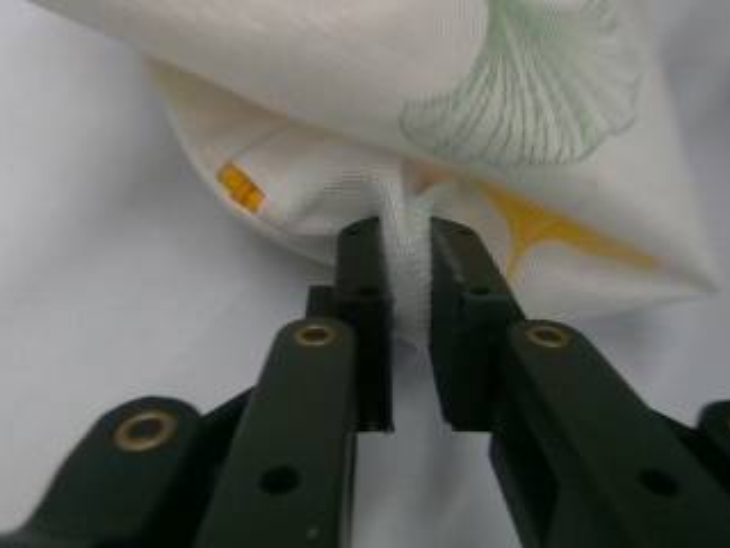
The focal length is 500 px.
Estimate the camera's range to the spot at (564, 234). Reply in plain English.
About 3.7 inches.

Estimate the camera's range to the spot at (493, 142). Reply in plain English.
About 3.3 inches.

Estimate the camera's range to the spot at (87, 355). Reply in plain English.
About 4.5 inches.

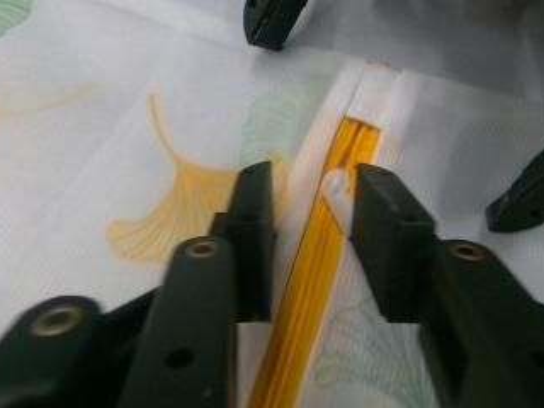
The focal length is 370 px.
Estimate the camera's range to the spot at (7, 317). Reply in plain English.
About 3.9 inches.

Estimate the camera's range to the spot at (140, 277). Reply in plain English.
About 4.1 inches.

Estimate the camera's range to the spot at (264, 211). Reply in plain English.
About 3.1 inches.

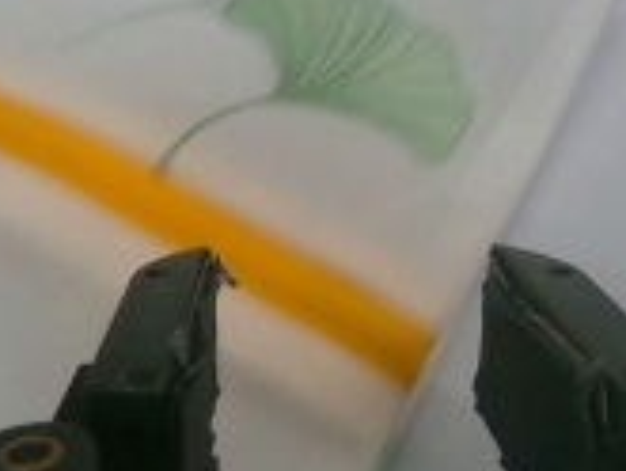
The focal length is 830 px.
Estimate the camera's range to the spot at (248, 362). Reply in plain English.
About 6.0 inches.

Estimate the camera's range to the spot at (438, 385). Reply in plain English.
About 5.7 inches.

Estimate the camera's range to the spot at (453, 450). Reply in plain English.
About 5.4 inches.

